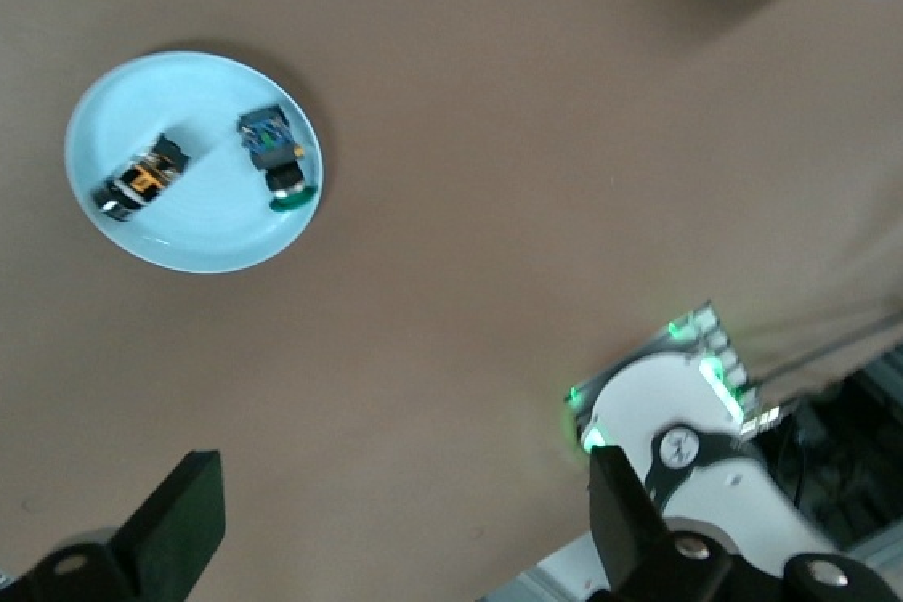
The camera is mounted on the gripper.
Which side would I find the blue plate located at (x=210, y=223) on relative to my fingers, left or right? Answer: Left.
After going 200mm forward, am I still short of the blue plate? True or false? Answer: True.
Is moving up or moving down in the wrist cam view what aims the gripper at the blue plate? Answer: Up.
